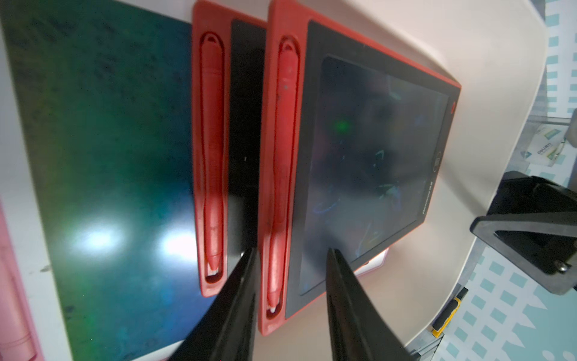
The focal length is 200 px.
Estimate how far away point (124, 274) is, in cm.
10.5
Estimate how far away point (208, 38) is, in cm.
8.5
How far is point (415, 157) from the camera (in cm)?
16.7
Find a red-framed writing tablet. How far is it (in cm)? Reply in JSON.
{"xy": [357, 108], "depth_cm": 11.0}
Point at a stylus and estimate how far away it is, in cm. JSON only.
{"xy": [287, 54], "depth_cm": 8.0}
